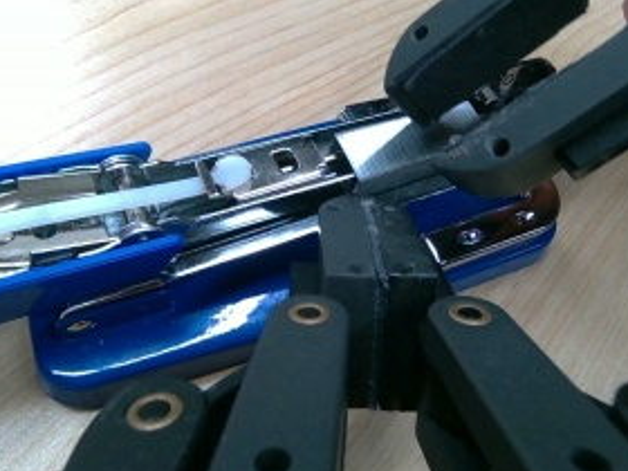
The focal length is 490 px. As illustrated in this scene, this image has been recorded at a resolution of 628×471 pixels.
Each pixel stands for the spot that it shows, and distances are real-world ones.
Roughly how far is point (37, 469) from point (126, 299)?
0.115 ft

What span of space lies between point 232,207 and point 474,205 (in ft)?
0.201

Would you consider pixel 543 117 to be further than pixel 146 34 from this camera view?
No

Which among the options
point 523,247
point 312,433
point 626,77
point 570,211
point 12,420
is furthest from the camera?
point 570,211

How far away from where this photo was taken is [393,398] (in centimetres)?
6.6

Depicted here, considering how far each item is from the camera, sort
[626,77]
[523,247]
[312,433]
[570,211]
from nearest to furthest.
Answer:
[312,433]
[626,77]
[523,247]
[570,211]

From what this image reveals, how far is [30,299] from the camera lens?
8.2cm

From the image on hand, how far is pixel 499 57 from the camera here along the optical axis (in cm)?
10.0

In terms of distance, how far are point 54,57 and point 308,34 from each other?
0.086m

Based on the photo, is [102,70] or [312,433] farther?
[102,70]

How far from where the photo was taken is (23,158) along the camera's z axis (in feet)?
0.422

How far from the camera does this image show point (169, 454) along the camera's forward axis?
3.9 cm

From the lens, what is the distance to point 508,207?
0.409ft

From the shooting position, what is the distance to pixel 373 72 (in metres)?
0.173

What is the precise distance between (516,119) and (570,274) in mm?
76

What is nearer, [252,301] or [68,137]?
[252,301]

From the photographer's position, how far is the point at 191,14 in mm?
174

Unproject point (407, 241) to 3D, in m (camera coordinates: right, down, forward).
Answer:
(0.014, 0.001, 0.071)

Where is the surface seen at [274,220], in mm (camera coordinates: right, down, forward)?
(-8, -3, 102)

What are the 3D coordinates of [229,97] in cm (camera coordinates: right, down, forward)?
(-2.7, -4.4, 15.4)

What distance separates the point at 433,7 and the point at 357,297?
0.207 ft

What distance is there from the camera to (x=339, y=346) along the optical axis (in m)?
0.051
